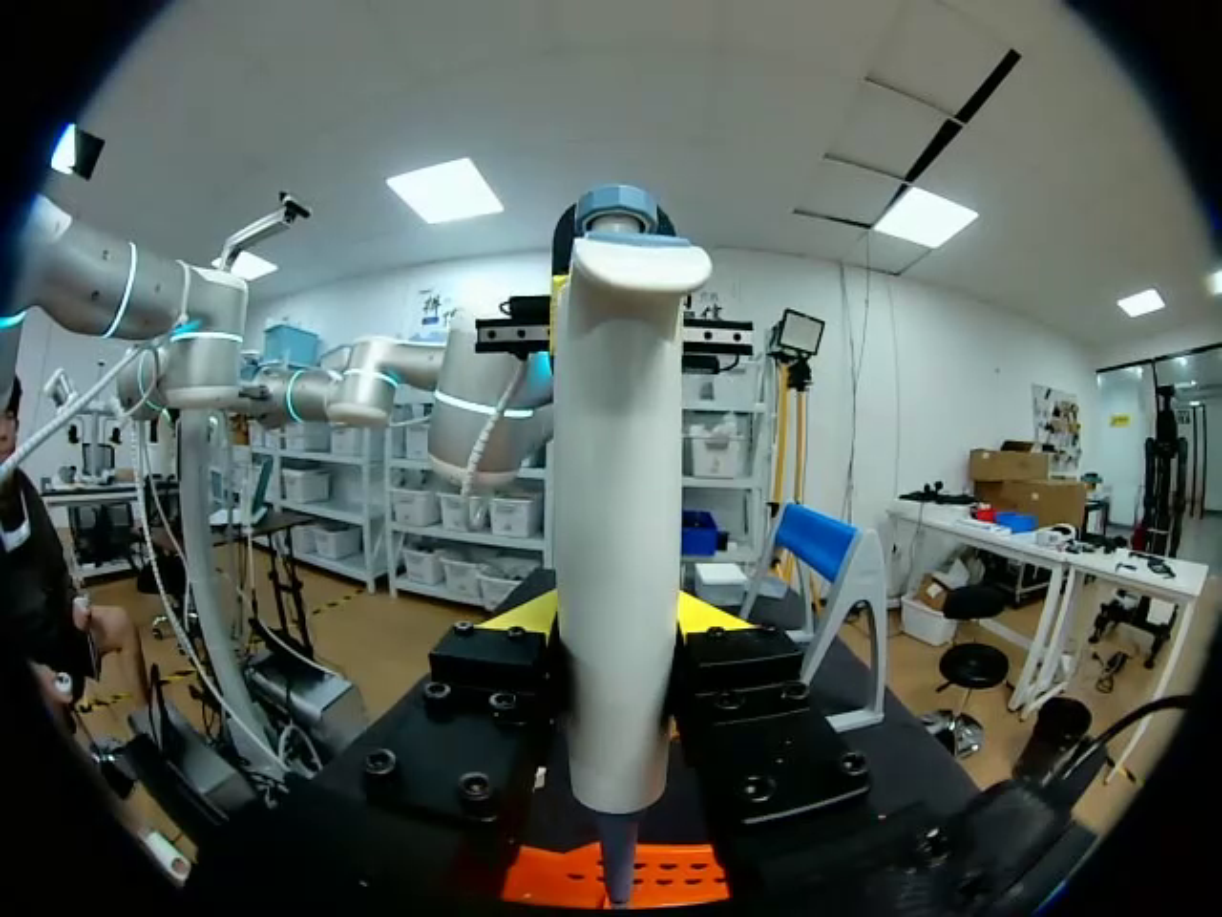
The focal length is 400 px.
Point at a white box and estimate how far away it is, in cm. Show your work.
Position in the image: (516, 514)
Opposite edges: (491, 516), (541, 516)
Apparent span = 541 − 491 = 50 px
Actual span ≈ 30.3 cm
Distance from the camera = focal length × actual span ÷ apparent span = 400 × 30.3 ÷ 50 = 242.4 cm
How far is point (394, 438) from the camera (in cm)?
249.8
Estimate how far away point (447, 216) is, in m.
2.23
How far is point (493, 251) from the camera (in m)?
2.86
